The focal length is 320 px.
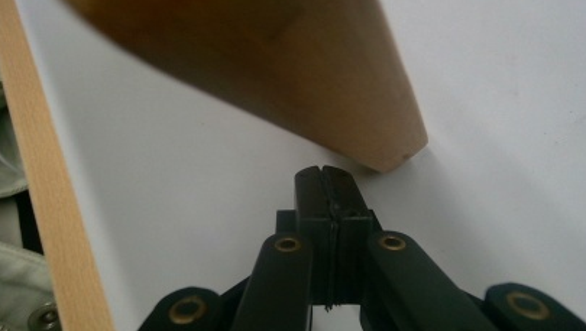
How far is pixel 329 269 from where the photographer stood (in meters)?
0.08

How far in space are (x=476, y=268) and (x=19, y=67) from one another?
0.25 metres

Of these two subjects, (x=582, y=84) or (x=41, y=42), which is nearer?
(x=582, y=84)

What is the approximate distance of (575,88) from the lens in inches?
5.30

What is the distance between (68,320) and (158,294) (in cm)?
4.8

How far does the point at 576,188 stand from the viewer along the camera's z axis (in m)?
0.12

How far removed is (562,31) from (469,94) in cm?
5.7

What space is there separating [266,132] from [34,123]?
0.13 metres

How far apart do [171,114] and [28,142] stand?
3.41 inches

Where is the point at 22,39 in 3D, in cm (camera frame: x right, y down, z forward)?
(-15.4, -7.2, 17.9)

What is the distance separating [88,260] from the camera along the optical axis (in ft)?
0.45

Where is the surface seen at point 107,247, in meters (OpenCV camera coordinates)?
(-0.074, 0.033, 0.125)

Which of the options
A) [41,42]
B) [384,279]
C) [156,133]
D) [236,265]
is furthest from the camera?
[41,42]

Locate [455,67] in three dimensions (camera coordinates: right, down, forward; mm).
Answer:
(73, -45, 142)

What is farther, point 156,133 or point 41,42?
point 41,42

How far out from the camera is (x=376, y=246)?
0.07 meters

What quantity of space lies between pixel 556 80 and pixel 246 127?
13.7cm

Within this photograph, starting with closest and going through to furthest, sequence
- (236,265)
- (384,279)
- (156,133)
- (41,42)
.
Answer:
(384,279), (236,265), (156,133), (41,42)

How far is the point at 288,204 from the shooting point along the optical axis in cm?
12.4

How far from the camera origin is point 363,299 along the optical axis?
0.08 meters

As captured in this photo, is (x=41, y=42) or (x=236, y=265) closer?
(x=236, y=265)

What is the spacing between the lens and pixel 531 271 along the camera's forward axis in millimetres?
112

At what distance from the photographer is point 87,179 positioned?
5.33 inches
